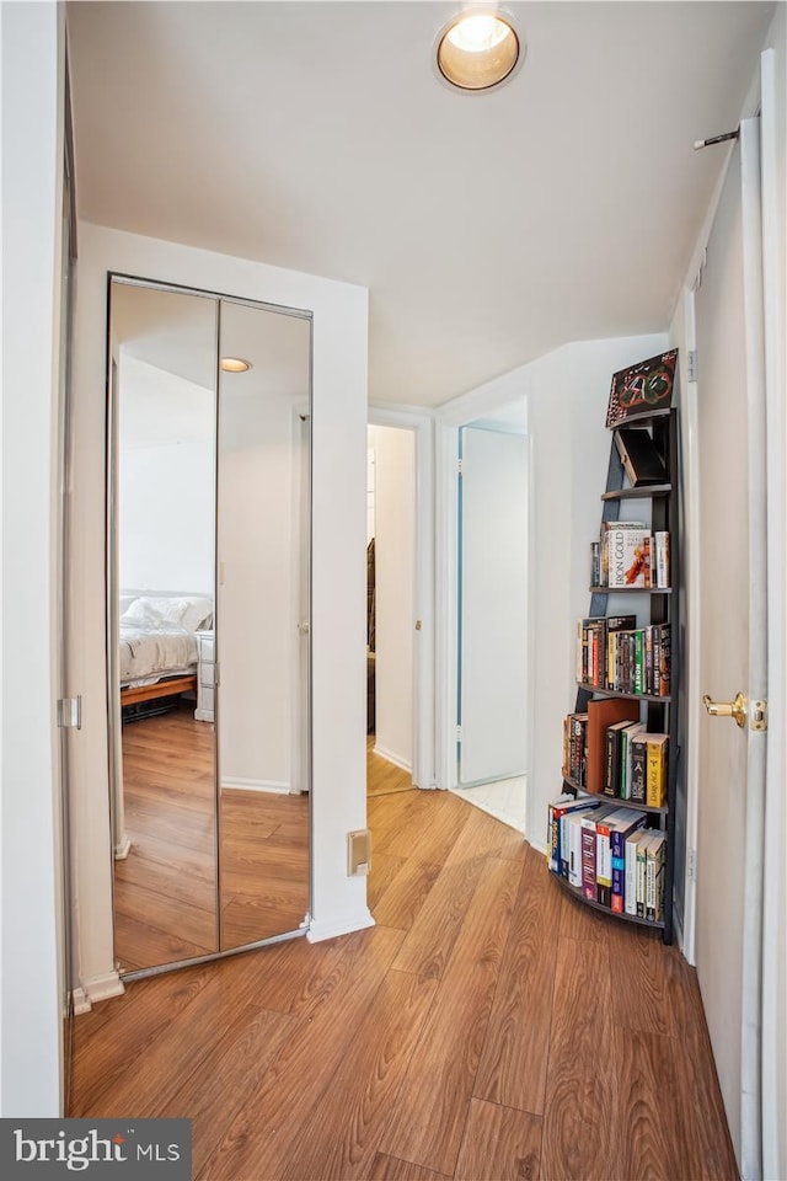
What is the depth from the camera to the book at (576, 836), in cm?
236.9
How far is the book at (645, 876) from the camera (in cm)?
210.9
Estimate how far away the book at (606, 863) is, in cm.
219.7
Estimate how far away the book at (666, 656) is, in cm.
213.1
